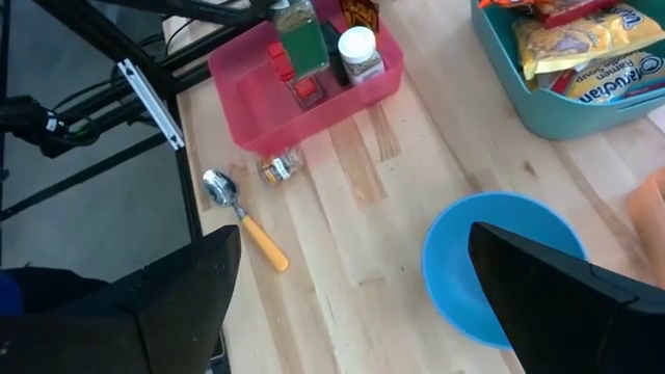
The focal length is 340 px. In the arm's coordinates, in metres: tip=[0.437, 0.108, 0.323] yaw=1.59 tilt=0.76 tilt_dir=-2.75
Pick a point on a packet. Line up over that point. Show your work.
Packet: pixel (615, 31)
Going straight down, the gripper lands at: (425, 284)
Gap right in the picture: about 0.214 m
Gap up in the picture: about 0.249 m
Picture right, in the arm's axes = (cos(yaw), sin(yaw)) = (cos(1.59), sin(1.59)) = (-0.019, 1.000)
Picture up, in the arm's axes = (-sin(yaw), cos(yaw)) = (-1.000, -0.019)
Move = gap right * picture right + gap up * picture up = 0.214 * (-0.019, 1.000) + 0.249 * (-1.000, -0.019) = (-0.253, 0.209) m
New position = tip + move = (0.437, 0.108) + (-0.253, 0.209) = (0.184, 0.317) m
Length of the move = sqrt((-0.253)^2 + 0.209^2) = 0.328 m
Lined up before moving (within 0.02 m)? 0.328 >= 0.02, so no
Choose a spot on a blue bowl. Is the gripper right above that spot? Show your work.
Blue bowl: pixel (506, 209)
Going straight down, the gripper lands at: (425, 284)
Gap right in the picture: about 0.089 m
Gap up in the picture: about 0.076 m
Picture right, in the arm's axes = (cos(yaw), sin(yaw)) = (cos(1.59), sin(1.59)) = (-0.019, 1.000)
Picture up, in the arm's axes = (-sin(yaw), cos(yaw)) = (-1.000, -0.019)
Move = gap right * picture right + gap up * picture up = 0.089 * (-0.019, 1.000) + 0.076 * (-1.000, -0.019) = (-0.078, 0.088) m
New position = tip + move = (0.437, 0.108) + (-0.078, 0.088) = (0.359, 0.196) m
Length of the move = sqrt((-0.078)^2 + 0.088^2) = 0.118 m
Lined up (within 0.02 m)? 0.118 >= 0.02, so no
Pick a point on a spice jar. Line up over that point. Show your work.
Spice jar: pixel (364, 61)
Going straight down, the gripper lands at: (425, 284)
Gap right in the picture: about -0.047 m
Gap up in the picture: about 0.256 m
Picture right, in the arm's axes = (cos(yaw), sin(yaw)) = (cos(1.59), sin(1.59)) = (-0.019, 1.000)
Picture up, in the arm's axes = (-sin(yaw), cos(yaw)) = (-1.000, -0.019)
Move = gap right * picture right + gap up * picture up = -0.047 * (-0.019, 1.000) + 0.256 * (-1.000, -0.019) = (-0.255, -0.052) m
New position = tip + move = (0.437, 0.108) + (-0.255, -0.052) = (0.182, 0.056) m
Length of the move = sqrt((-0.255)^2 + (-0.052)^2) = 0.260 m
Lined up before moving (within 0.02 m)? 0.260 >= 0.02, so no
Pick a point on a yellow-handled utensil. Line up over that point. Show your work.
Yellow-handled utensil: pixel (220, 186)
Going straight down, the gripper lands at: (425, 284)
Gap right in the picture: about -0.281 m
Gap up in the picture: about 0.142 m
Picture right, in the arm's axes = (cos(yaw), sin(yaw)) = (cos(1.59), sin(1.59)) = (-0.019, 1.000)
Picture up, in the arm's axes = (-sin(yaw), cos(yaw)) = (-1.000, -0.019)
Move = gap right * picture right + gap up * picture up = -0.281 * (-0.019, 1.000) + 0.142 * (-1.000, -0.019) = (-0.137, -0.284) m
New position = tip + move = (0.437, 0.108) + (-0.137, -0.284) = (0.300, -0.176) m
Length of the move = sqrt((-0.137)^2 + (-0.284)^2) = 0.315 m
Lined up before moving (within 0.02 m)? 0.315 >= 0.02, so no
